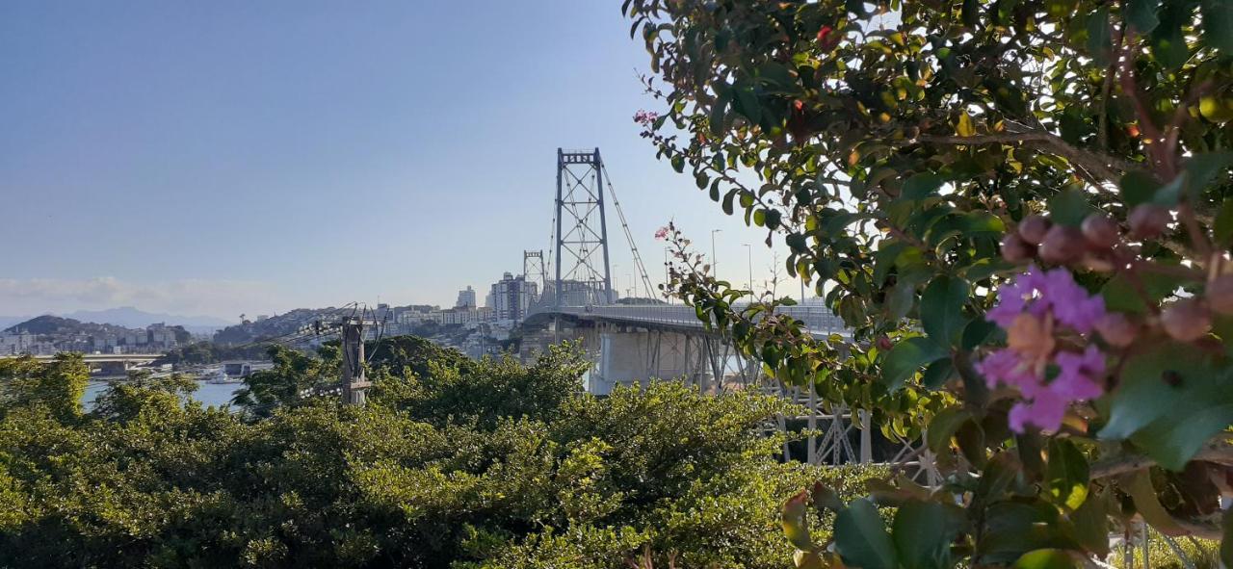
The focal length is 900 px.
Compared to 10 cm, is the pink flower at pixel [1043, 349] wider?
no

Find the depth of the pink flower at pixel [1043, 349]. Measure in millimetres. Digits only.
431

